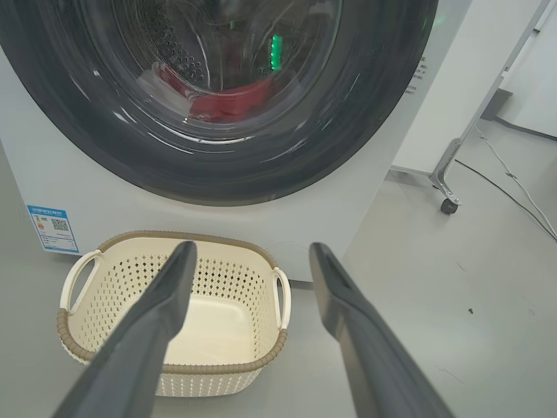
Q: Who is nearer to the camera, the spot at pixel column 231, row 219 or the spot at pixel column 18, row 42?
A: The spot at pixel column 18, row 42.
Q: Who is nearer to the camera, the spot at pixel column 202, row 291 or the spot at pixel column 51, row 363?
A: The spot at pixel column 51, row 363.
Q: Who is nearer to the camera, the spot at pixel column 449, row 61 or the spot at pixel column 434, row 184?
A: The spot at pixel column 449, row 61.
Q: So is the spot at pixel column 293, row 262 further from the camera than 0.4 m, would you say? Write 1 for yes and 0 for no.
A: 1
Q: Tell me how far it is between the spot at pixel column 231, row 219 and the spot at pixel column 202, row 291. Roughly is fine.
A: 0.16 m.
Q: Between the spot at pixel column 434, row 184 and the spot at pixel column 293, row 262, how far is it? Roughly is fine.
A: 1.00 m.
